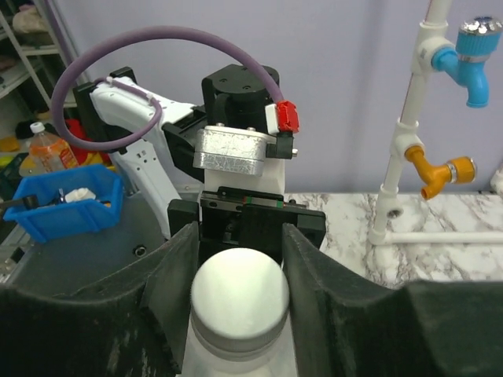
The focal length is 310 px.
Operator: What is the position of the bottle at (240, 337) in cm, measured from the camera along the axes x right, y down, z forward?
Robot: [-0.5, 5.0, 10.4]
